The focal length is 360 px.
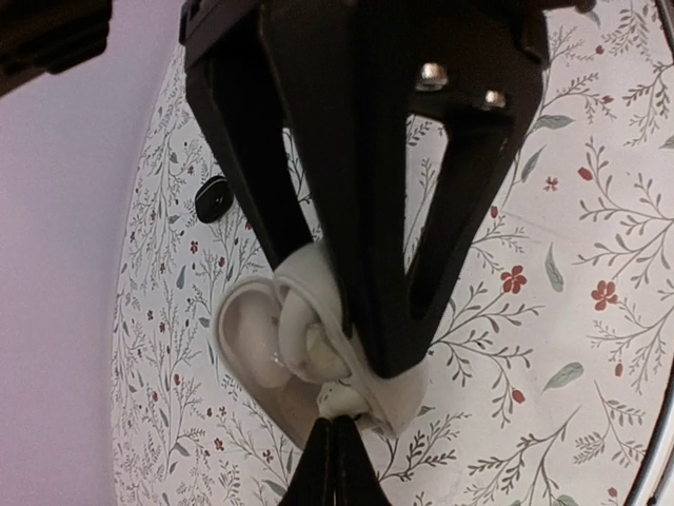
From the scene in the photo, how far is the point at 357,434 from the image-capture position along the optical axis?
8.1 cm

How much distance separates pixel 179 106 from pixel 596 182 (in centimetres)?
54.2

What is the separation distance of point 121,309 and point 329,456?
575 mm

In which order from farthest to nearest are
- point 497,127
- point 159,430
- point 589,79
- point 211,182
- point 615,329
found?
point 159,430 > point 211,182 > point 589,79 > point 615,329 > point 497,127

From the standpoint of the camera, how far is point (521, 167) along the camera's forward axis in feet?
0.725

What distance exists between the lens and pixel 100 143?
1.678ft

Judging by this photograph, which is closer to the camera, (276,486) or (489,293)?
(489,293)

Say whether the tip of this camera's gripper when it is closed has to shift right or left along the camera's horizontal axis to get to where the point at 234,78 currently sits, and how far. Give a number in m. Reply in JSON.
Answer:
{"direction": "left", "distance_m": 0.023}

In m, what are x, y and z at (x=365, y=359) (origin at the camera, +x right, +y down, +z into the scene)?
(0.007, 0.025, 0.077)

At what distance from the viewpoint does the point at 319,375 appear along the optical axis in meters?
0.078

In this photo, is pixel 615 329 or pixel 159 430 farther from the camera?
pixel 159 430

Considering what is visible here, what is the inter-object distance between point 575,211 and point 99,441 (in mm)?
810

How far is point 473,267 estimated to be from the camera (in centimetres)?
23.3

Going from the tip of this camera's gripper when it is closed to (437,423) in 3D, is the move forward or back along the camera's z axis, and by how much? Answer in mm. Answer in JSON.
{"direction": "forward", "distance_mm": 136}

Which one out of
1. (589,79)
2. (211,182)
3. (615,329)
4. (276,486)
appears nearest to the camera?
(615,329)

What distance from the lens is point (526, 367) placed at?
0.203 meters

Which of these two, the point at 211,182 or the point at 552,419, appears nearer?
the point at 552,419

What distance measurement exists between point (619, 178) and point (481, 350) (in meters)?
0.149

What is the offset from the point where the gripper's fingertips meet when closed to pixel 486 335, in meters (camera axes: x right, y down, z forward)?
(0.101, 0.007, 0.128)

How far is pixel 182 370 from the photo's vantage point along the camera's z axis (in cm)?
40.3

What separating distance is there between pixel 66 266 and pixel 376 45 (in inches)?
25.14

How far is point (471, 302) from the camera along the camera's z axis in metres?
0.231

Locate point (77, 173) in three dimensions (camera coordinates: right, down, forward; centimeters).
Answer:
(-42.8, -12.4, 48.7)

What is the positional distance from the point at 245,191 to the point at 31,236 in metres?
0.580

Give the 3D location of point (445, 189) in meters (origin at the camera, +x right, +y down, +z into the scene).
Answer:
(0.025, -0.013, 0.078)

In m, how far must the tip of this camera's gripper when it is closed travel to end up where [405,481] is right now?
0.198

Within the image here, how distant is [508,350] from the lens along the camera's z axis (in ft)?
0.694
